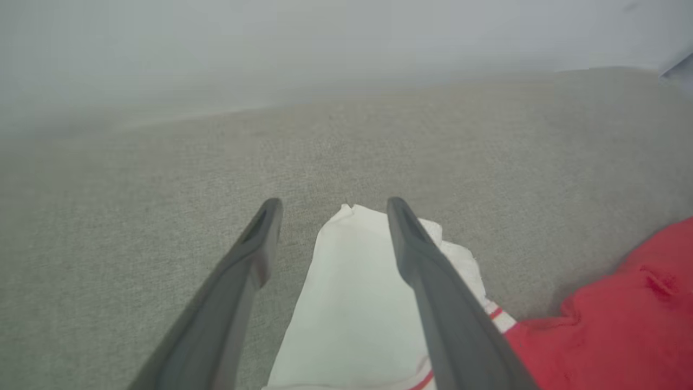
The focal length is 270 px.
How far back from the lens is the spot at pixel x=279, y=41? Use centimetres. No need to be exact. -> 37 centimetres from the camera.
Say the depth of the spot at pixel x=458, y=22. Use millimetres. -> 418 millimetres or so.
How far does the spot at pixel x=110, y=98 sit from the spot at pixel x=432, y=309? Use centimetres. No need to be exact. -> Just about 51 centimetres.
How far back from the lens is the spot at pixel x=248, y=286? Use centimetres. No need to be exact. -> I'd estimate 7 centimetres.
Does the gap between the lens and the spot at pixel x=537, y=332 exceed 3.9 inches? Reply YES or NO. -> YES.
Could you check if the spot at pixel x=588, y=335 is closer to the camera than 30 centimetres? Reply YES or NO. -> YES.
